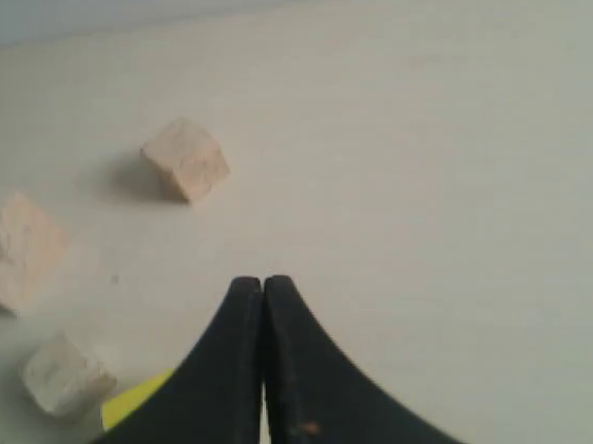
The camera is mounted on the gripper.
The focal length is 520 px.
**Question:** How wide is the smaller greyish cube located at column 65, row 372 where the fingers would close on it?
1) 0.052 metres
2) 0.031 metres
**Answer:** 1

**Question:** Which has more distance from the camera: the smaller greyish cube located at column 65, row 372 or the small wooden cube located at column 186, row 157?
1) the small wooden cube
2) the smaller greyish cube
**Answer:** 1

